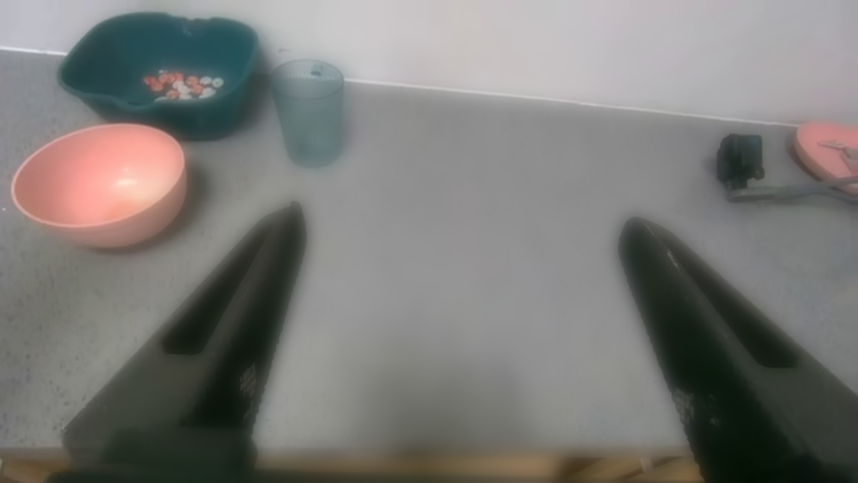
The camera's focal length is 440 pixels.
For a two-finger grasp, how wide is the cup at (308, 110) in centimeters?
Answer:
7.4
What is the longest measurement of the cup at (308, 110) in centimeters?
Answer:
13.1
